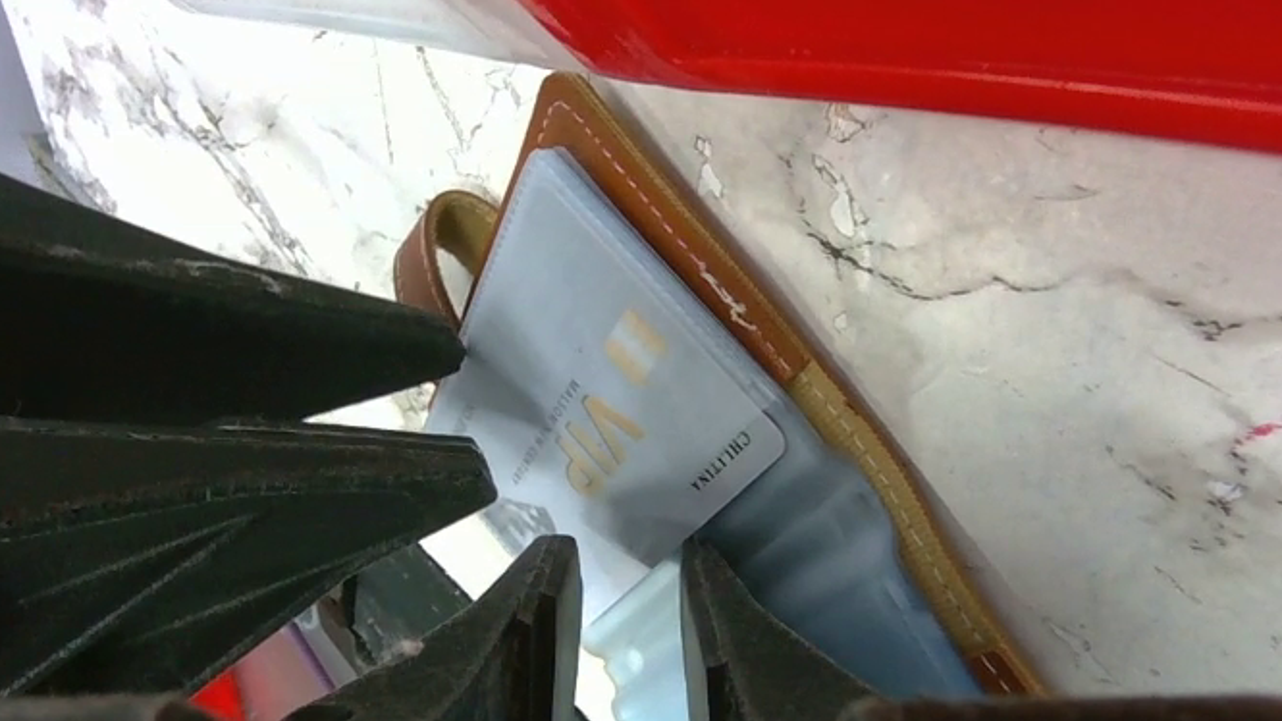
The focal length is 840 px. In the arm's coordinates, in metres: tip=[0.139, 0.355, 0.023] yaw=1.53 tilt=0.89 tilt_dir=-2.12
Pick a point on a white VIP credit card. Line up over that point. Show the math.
White VIP credit card: pixel (627, 438)
Going straight down, the gripper lands at: (637, 550)
Error right in the image ≈ -0.002 m
Error up in the image ≈ 0.022 m
Image right, in the arm's axes = (cos(yaw), sin(yaw)) = (cos(1.53), sin(1.53)) = (0.041, 0.999)
Image up, in the arm's axes = (-sin(yaw), cos(yaw)) = (-0.999, 0.041)
Move = error right × image right + error up × image up = -0.002 × (0.041, 0.999) + 0.022 × (-0.999, 0.041) = (-0.022, -0.001) m
New position = tip + move = (0.139, 0.355) + (-0.022, -0.001) = (0.117, 0.354) m
Distance to move = √((-0.022)² + (-0.001)²) = 0.022 m
Lined up already (within 0.02 m)? 0.022 ≥ 0.02, so no
